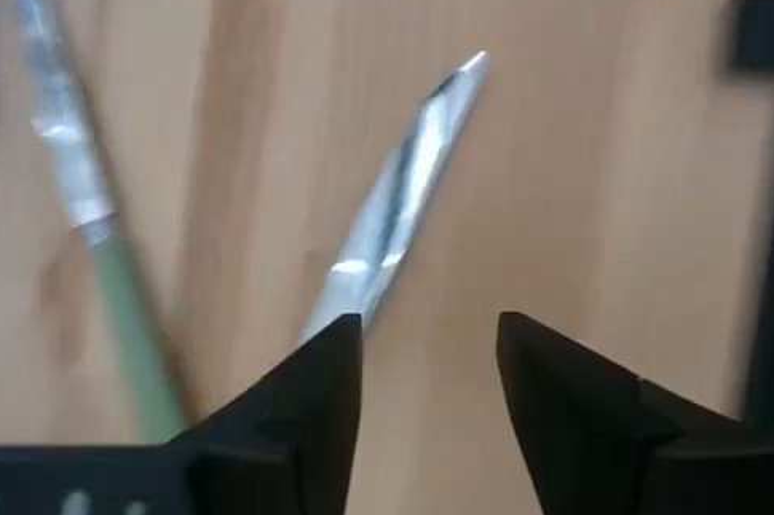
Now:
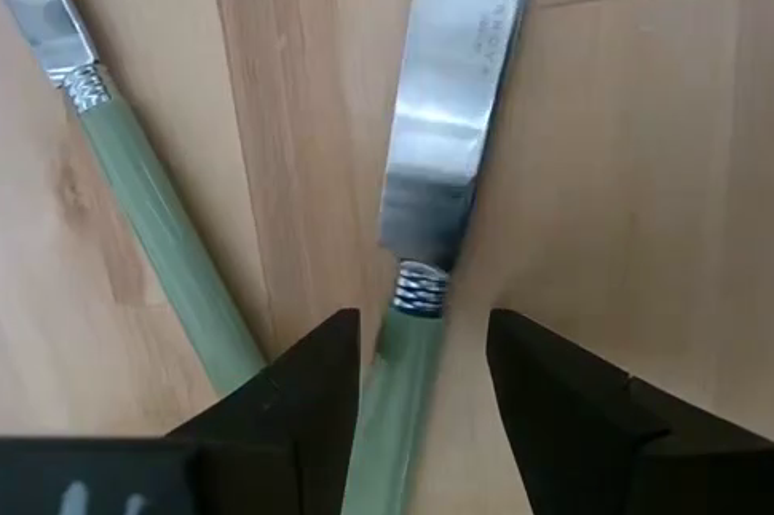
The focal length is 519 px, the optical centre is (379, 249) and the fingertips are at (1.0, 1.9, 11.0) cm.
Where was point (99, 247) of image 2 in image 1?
[57, 327]
